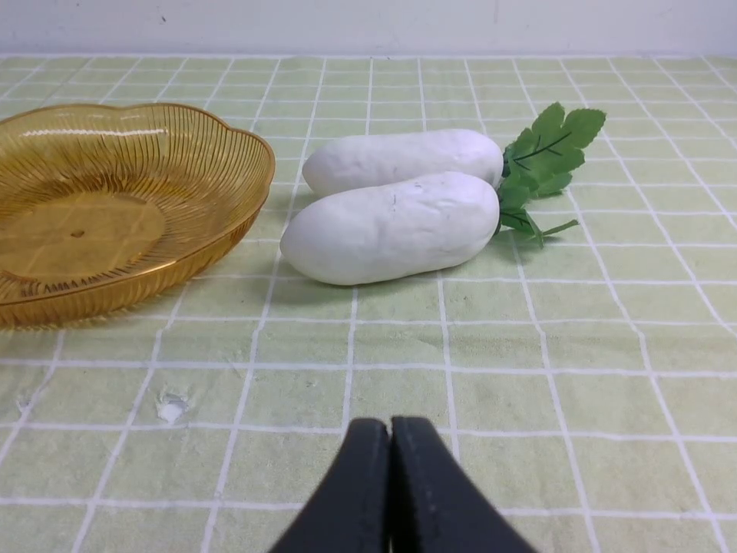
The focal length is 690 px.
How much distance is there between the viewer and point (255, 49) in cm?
76.0

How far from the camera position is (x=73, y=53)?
0.747m

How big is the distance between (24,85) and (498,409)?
1.874 feet

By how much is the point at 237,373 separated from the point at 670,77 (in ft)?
1.797

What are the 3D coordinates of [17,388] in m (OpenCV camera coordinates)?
(-0.164, 0.052, 0.326)

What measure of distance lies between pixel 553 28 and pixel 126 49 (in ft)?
1.488

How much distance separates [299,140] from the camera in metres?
0.563

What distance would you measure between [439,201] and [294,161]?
0.187m

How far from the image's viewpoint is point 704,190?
0.487 meters

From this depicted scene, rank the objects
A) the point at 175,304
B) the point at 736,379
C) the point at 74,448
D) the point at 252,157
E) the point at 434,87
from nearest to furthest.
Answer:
the point at 74,448 → the point at 736,379 → the point at 175,304 → the point at 252,157 → the point at 434,87

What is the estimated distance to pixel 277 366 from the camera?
0.337 meters

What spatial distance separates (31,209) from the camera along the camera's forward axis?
464mm

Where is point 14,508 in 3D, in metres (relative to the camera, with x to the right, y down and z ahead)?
(-0.138, 0.091, 0.272)

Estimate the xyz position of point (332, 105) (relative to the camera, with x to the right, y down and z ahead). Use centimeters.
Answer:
(-3.3, -15.3, 62.8)

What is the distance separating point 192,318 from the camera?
36.8cm

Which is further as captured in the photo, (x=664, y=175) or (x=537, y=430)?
(x=664, y=175)

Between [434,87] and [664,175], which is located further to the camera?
[434,87]

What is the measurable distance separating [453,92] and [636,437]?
428 mm

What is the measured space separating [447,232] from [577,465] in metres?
0.143

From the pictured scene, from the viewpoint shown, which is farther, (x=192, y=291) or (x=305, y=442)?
(x=192, y=291)

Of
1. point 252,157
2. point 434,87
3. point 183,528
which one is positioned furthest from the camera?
point 434,87

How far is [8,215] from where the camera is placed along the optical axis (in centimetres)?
45.5

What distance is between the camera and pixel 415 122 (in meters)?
0.593
